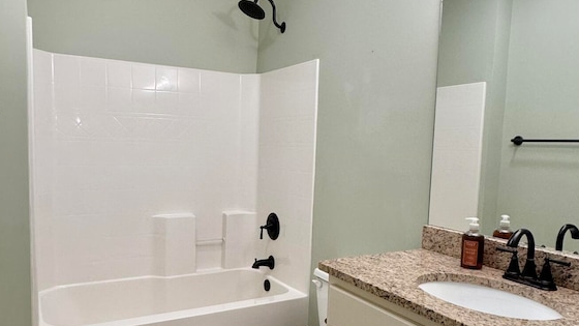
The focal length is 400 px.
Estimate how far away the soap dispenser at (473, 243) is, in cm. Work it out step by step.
Endpoints: (475, 216), (472, 270)
True span ≈ 18.7 cm
Span in the image = √((475 - 472)² + (270 - 216)²) = 54 px
Depth = focal length × true span / span in the image = 400 × 18.7 / 54 = 138.5 cm
